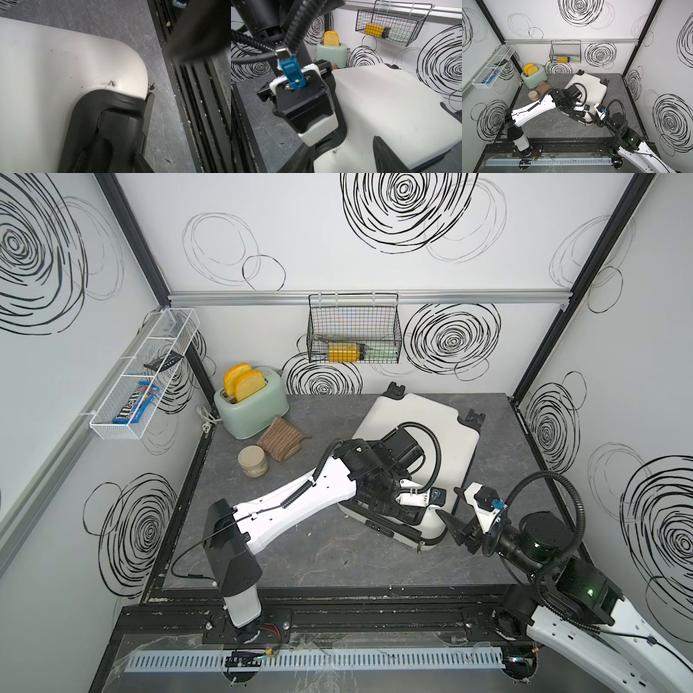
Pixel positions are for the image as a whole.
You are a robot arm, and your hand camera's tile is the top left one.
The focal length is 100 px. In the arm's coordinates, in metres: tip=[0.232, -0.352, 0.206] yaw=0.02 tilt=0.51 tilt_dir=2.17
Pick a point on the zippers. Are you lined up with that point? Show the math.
Zippers: at (151, 86)
Spot straight below the gripper: (133, 99)
Offset right in the image ≈ 0.046 m
Offset up in the image ≈ 0.034 m
Image right, in the arm's axes = (cos(yaw), sin(yaw)) = (cos(0.02), sin(0.02)) = (1.000, 0.020)
Image up, in the arm's axes = (-sin(yaw), cos(yaw)) = (-0.020, 1.000)
Move = offset right * image right + offset up * image up = 0.046 * (1.000, 0.020) + 0.034 * (-0.020, 1.000) = (0.045, 0.035) m
New position = tip + move = (0.232, -0.352) + (0.045, 0.035) = (0.277, -0.317) m
Length of the move = sqrt(0.045^2 + 0.035^2) = 0.057 m
Lined up (within 0.02 m)? 0.057 >= 0.02, so no
